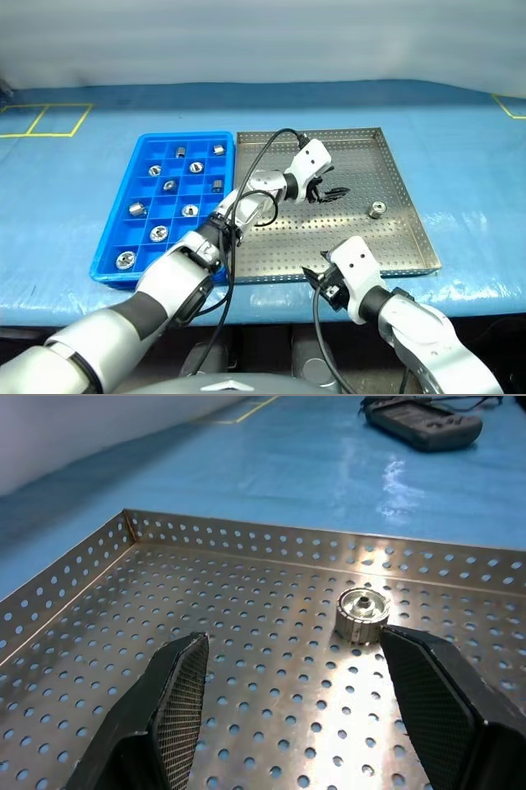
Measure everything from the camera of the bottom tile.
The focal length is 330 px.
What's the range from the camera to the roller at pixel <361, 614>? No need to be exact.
0.21 metres or so.
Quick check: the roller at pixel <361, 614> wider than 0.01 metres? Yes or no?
yes
